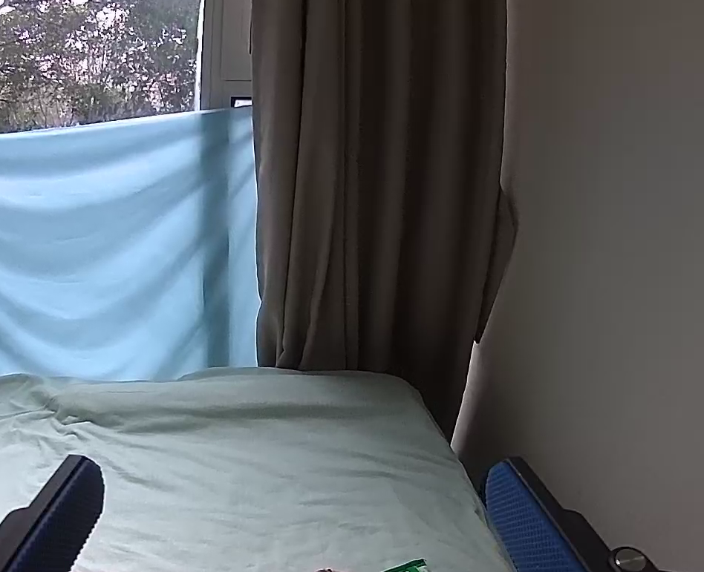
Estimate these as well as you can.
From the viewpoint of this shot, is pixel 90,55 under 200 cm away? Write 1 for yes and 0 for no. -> 1
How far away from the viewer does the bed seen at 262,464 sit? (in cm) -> Around 76.9 cm.
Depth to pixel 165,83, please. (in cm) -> Maybe 101.0 cm.
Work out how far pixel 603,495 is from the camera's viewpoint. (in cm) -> 62.0 cm.
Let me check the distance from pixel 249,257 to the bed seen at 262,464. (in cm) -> Somewhere around 57.5 cm.
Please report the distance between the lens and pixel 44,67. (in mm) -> It's 899 mm away.
